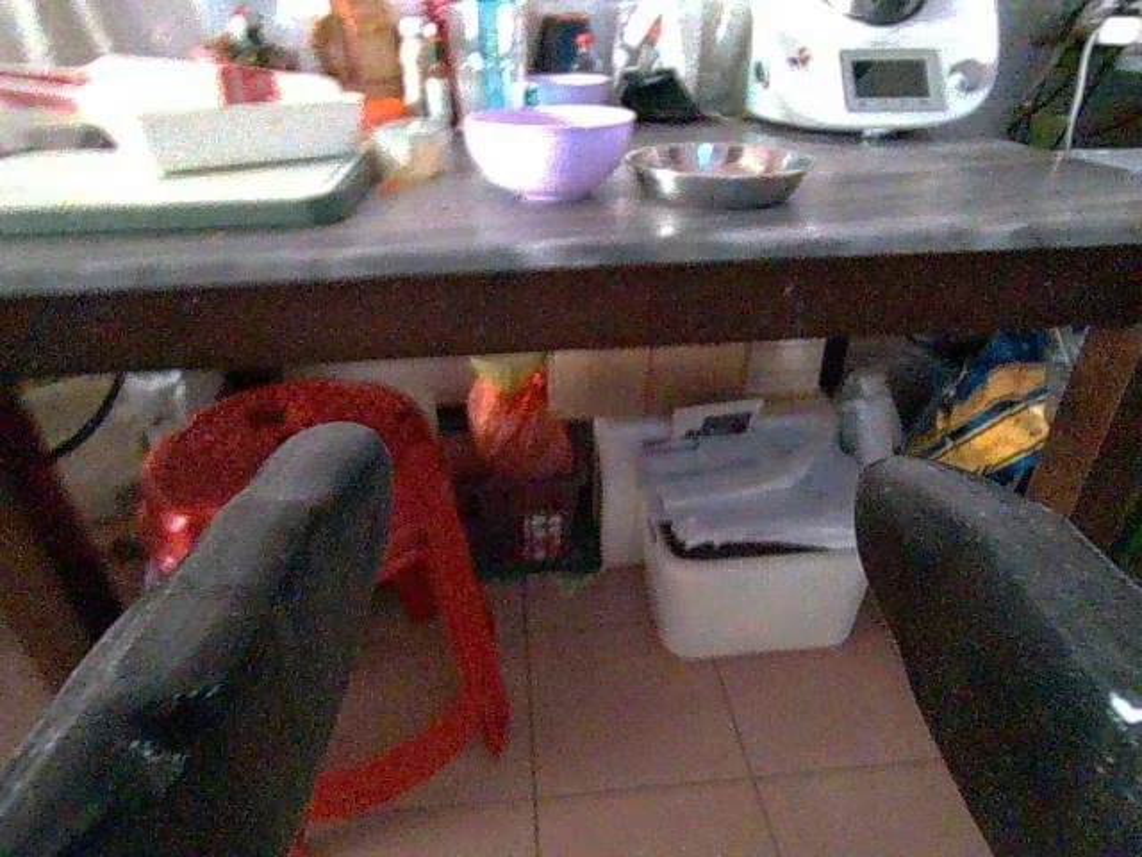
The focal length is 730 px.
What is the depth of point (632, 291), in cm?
48.5
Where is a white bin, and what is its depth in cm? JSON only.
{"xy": [759, 574], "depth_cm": 96.4}
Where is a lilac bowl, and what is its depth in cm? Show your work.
Location: (546, 149)
Opposite edges: (471, 157), (626, 150)
Size in pixels = sqrt((626 - 471)^2 + (157 - 150)^2) = 155 px
Actual size ≈ 11.8 cm
Depth = focal length * actual size / size in pixels = 730 * 11.8 / 155 = 55.6 cm
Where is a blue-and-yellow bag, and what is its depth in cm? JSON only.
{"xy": [982, 400], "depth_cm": 93.5}
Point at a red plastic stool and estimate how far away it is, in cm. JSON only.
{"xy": [461, 607], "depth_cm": 80.4}
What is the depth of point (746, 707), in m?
0.978
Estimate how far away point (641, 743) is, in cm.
93.6
